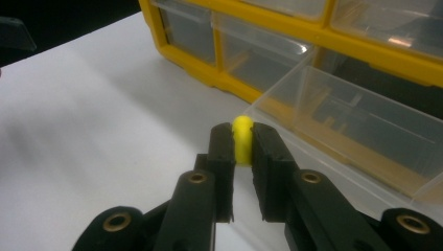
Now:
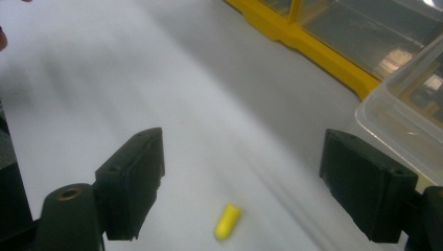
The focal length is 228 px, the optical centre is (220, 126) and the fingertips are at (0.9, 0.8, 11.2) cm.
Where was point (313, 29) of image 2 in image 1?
[238, 75]
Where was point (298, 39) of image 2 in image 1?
[228, 83]
